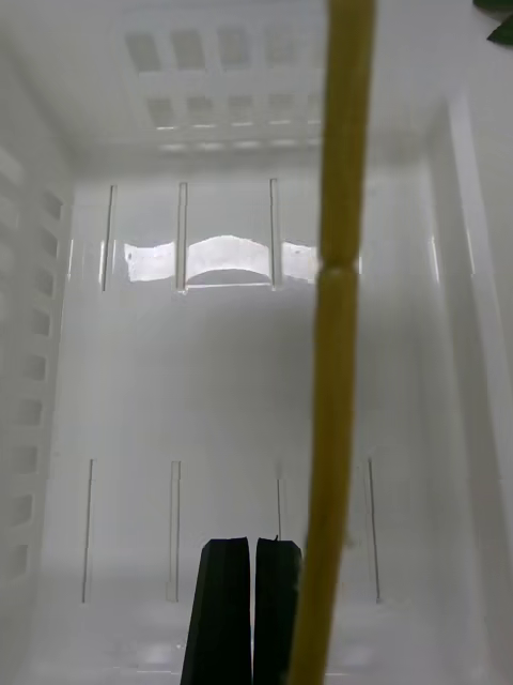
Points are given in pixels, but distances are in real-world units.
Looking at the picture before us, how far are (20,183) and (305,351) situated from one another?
0.18 m

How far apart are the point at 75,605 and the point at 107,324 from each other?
156 mm

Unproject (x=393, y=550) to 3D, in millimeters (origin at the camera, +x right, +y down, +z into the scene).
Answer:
(75, 112, 223)

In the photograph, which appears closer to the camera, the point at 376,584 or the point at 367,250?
the point at 376,584

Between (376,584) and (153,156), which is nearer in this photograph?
(376,584)

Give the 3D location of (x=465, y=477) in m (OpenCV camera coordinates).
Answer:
(0.116, 0.074, 0.229)

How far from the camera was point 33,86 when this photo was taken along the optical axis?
231mm

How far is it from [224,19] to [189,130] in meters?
0.07

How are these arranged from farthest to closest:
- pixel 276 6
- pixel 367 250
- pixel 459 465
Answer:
pixel 367 250 → pixel 459 465 → pixel 276 6

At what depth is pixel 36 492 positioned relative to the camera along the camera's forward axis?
0.23m

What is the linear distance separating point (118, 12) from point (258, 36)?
0.07 metres

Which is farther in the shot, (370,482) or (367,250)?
(367,250)

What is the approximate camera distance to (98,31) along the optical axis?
0.21m

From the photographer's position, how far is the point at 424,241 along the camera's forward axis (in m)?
0.26

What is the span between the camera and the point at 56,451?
0.24 meters

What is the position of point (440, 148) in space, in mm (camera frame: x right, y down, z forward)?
(117, -122, 260)

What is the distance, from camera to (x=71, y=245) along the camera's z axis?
0.27 metres

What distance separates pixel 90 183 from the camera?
0.912 ft

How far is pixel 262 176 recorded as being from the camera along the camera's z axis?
0.28m

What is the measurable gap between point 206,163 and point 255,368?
143 mm

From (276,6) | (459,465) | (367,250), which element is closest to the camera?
(276,6)

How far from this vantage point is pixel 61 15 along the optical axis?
20.1cm

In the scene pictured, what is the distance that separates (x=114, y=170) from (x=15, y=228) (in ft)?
0.28
